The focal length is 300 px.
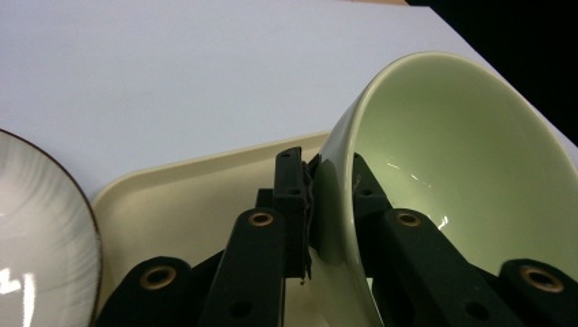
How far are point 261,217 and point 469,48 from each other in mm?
587

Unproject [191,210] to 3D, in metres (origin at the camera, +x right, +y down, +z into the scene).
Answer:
(-0.061, 0.029, 0.186)

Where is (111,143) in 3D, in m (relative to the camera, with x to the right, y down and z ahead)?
(-0.119, -0.013, 0.197)

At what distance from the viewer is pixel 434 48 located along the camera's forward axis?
1.513 feet

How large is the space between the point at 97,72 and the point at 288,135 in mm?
156

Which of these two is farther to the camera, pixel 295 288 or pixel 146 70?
pixel 146 70

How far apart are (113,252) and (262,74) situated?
0.200 meters

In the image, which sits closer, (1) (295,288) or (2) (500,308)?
(2) (500,308)

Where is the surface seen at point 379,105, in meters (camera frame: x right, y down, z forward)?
(0.036, -0.023, 0.118)

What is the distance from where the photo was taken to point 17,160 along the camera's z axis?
0.148 metres

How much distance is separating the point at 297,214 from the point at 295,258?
0.011m

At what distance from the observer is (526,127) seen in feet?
0.378

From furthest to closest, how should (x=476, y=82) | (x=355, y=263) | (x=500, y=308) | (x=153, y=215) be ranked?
1. (x=153, y=215)
2. (x=476, y=82)
3. (x=355, y=263)
4. (x=500, y=308)

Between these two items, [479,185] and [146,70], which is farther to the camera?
[146,70]

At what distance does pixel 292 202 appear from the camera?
0.075 meters

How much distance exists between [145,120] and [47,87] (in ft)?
0.222

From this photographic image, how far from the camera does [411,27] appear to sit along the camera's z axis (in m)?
0.474

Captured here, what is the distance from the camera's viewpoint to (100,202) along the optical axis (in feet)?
0.529

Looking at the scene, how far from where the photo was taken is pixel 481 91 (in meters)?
0.111

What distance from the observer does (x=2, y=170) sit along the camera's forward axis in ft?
0.484

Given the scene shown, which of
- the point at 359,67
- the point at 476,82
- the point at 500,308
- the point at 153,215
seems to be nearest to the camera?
the point at 500,308

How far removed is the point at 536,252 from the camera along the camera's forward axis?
0.397 feet

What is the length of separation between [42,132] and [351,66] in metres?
0.297
